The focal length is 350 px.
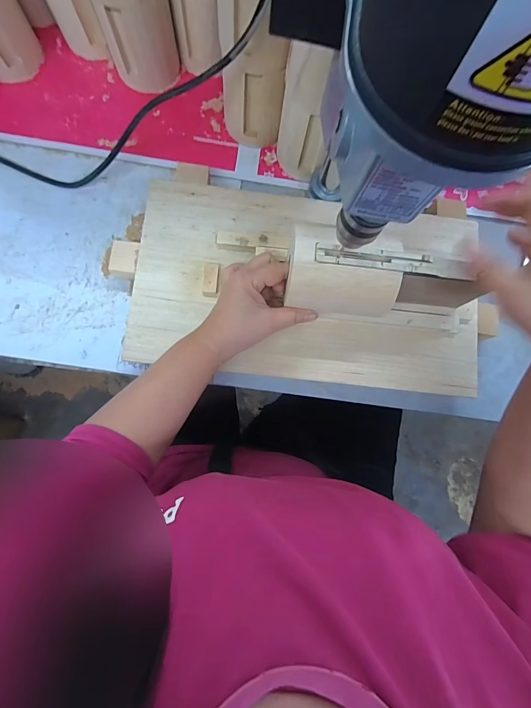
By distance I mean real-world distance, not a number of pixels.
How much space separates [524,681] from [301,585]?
0.107 meters

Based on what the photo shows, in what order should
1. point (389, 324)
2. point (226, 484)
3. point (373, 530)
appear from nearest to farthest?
1. point (373, 530)
2. point (226, 484)
3. point (389, 324)

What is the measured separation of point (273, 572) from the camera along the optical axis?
19.0 centimetres

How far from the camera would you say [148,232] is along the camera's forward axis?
15.51 inches

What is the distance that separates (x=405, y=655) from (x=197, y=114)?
0.556 meters

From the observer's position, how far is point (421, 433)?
1119 millimetres

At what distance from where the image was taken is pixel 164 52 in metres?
0.412

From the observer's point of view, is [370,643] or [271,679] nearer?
[271,679]

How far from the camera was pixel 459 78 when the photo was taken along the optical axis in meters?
0.105

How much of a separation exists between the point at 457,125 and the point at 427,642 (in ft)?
0.723

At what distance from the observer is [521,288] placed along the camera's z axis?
255 millimetres

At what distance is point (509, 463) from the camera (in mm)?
294

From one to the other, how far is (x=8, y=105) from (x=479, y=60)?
0.565 meters

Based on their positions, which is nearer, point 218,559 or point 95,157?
point 218,559

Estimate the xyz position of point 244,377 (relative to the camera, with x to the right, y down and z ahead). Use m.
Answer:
(-0.024, 0.027, 0.408)

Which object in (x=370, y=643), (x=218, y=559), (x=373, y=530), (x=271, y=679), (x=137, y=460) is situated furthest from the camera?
(x=137, y=460)

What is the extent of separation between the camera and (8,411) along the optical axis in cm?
107.6

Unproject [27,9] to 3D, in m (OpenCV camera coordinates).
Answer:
(-0.287, -0.415, 0.425)

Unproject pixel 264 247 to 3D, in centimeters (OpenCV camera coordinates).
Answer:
(-0.1, -11.8, 39.0)

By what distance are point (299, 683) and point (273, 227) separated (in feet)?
1.256

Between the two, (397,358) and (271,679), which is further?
(397,358)

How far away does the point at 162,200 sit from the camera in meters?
0.398

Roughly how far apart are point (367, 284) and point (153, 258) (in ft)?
0.760
